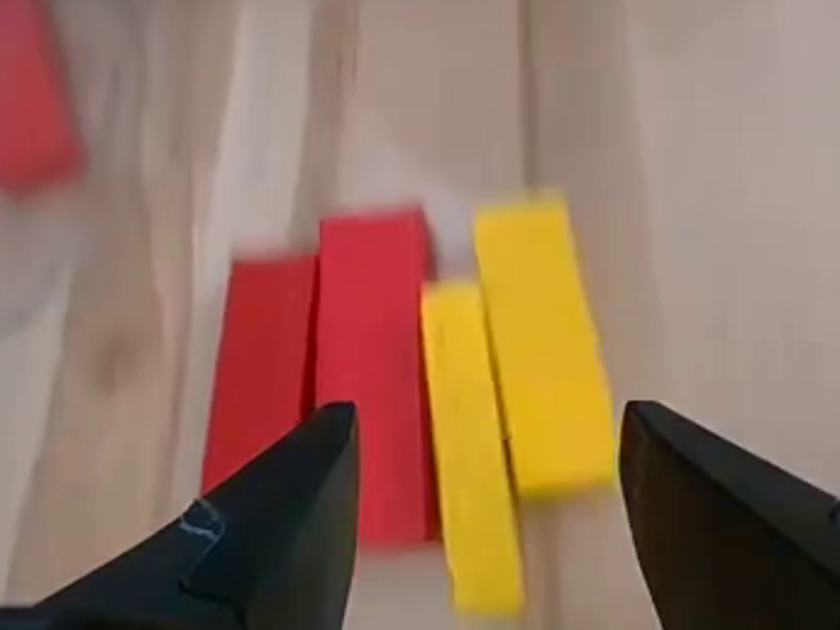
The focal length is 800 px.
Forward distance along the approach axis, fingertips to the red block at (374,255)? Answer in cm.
10.9 cm in the pointing direction.
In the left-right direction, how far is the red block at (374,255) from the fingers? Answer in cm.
I'd say 2.7 cm to the left.
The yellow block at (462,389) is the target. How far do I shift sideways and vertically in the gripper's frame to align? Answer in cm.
Go 0.4 cm to the left and 2.9 cm down.
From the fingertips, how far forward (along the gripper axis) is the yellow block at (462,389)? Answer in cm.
7.3 cm from the fingertips.
